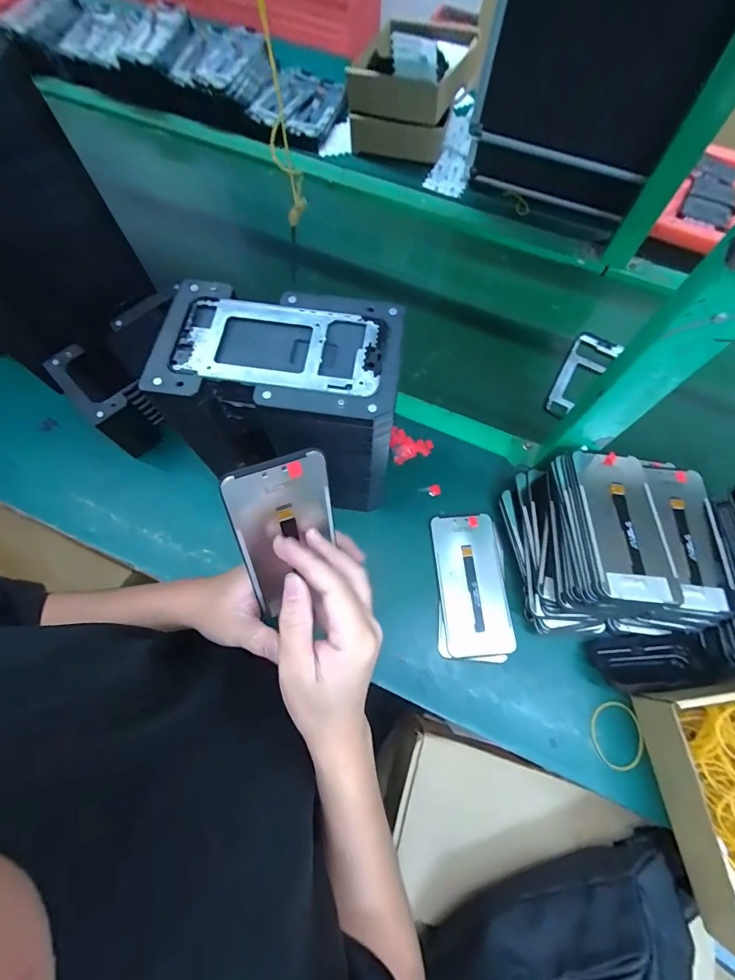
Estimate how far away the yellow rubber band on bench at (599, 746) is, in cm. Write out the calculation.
Edges: (617, 700), (617, 772)
True size ≈ 7.3 cm
Size in pixels = 772 − 700 = 72 px
Focal length ≈ 400 px
Distance = focal length × true size ÷ size in pixels = 400 × 7.3 ÷ 72 = 40.6 cm
